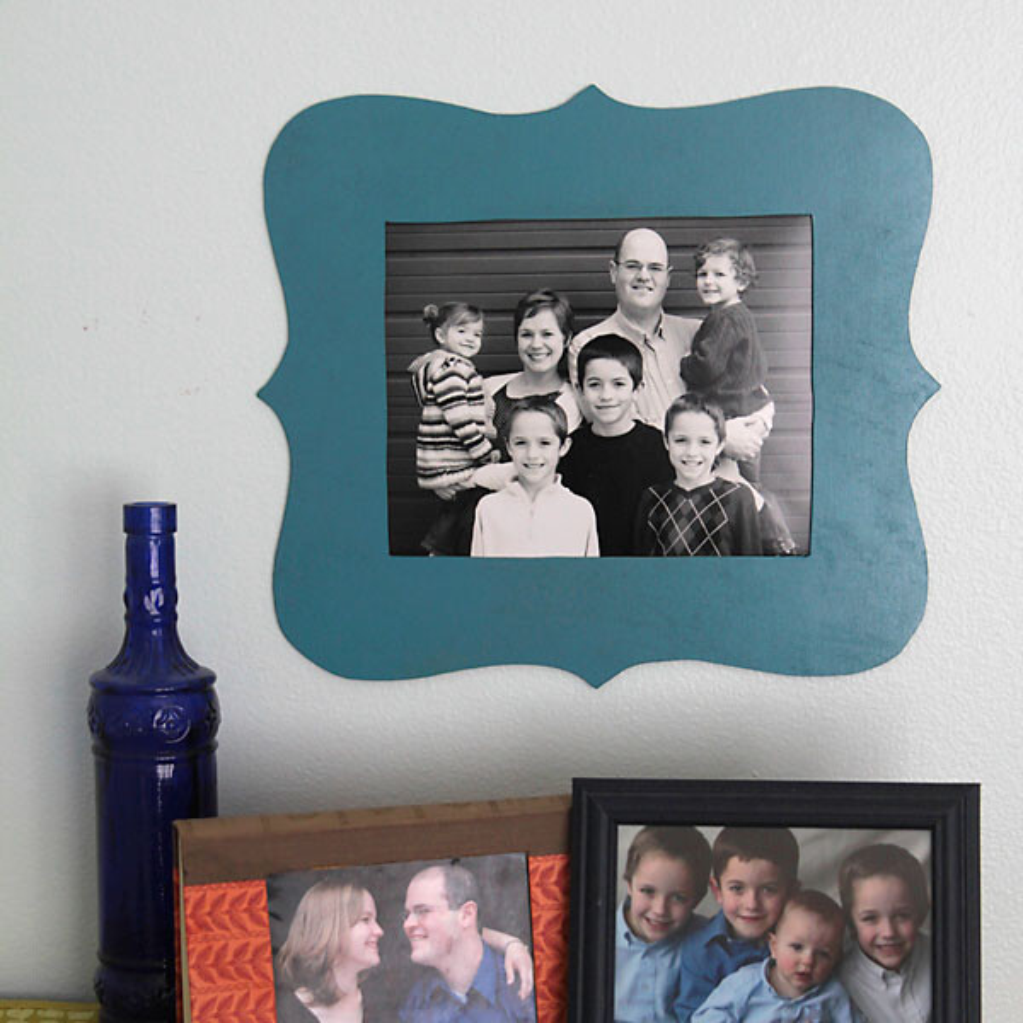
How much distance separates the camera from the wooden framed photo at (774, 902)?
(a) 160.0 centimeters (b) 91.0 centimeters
b

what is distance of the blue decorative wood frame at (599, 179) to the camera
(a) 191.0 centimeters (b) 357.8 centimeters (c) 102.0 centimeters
c

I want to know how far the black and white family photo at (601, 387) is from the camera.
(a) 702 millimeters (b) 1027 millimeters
b

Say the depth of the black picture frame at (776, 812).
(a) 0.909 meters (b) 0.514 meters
a

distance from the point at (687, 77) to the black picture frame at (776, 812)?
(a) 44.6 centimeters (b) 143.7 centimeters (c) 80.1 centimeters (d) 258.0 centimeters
a

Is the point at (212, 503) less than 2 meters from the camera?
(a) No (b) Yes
b

